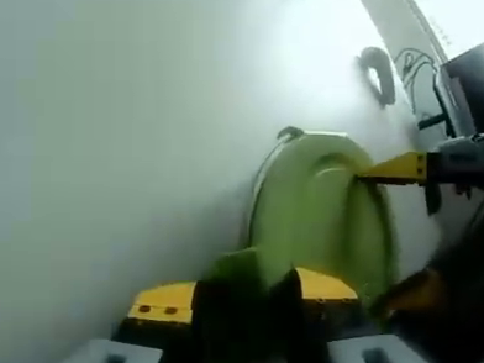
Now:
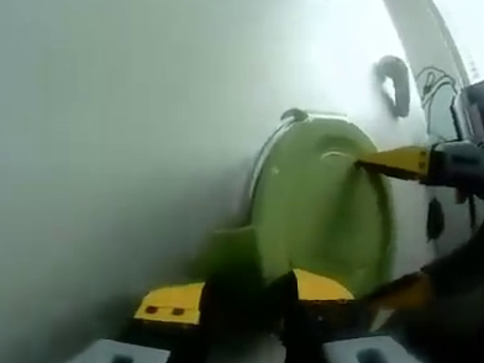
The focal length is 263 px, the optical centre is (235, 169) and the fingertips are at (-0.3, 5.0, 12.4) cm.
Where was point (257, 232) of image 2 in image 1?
[259, 253]
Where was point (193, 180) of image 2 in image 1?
[193, 207]
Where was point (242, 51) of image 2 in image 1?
[225, 69]
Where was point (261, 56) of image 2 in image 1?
[243, 71]
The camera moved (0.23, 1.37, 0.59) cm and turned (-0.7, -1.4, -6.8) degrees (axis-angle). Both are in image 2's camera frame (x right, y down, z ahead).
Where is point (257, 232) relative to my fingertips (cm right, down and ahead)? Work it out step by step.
Same point in image 1: (259, 253)
Lens distortion: too large to triangulate
Depth by eye ≈ 13.3 cm
Right of the camera = (x - centre x) * depth / focal length = (257 - 235) * 13.3 / 263 = 1.1 cm
Down from the camera = (y - centre y) * depth / focal length = (232 - 169) * 13.3 / 263 = 3.2 cm
Offset = (right, down, depth) - fingertips = (1.1, 3.2, 13.3) - (-0.3, 5.0, 12.4) = (1.4, -1.8, 0.9) cm
Would closing now pinch that exact spot? maybe
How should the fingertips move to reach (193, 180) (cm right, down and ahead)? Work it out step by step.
Same point in image 1: (193, 207)
Lens distortion: small
Corrected for the turn = (193, 207) rotated by (0.7, 1.4, 6.8) degrees = (196, 199)
Shift in y = 199 - 180 = 19 px
Pixels from centre = 199 - 169 = 30 px
Depth = (focal length * move down - pixels from centre * move ahead) / shift = (263 * 1.37 - 30 * 0.59) / 19 = (360.31 - 17.7) / 19 = 342.61 / 19 = 18.0 cm
Right of the camera = (x - centre x) * depth / focal length = (193 - 235) * 18.0 / 263 = -2.9 cm
Down from the camera = (y - centre y) * depth / focal length = (180 - 169) * 18.0 / 263 = 0.8 cm
Offset = (right, down, depth) - fingertips = (-2.9, 0.8, 18.0) - (-0.3, 5.0, 12.4) = (-2.6, -4.2, 5.6) cm
Would closing now pinch that exact spot? no
